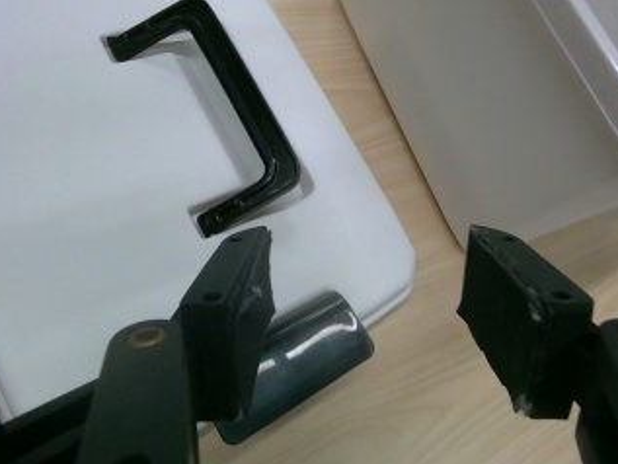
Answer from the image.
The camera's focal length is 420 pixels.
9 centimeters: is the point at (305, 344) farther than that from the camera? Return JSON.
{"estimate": true}

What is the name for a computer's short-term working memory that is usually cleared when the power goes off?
RAM

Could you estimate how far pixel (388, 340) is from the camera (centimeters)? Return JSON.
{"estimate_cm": 21.8}

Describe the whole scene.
A two-fingered black gripper is seen from above a light wooden surface. A white board-like object with rounded corners lies on the left with a black bracket-shaped piece on it, and a glossy dark curved object sits near the left gripper finger. Part of a white or pale grey container is in the upper right.

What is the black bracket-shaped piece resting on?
the flat white object

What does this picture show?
It shows a black gripper above a wooden surface with a flat white object, a black bracket-shaped piece, a glossy dark object and part of a pale container.

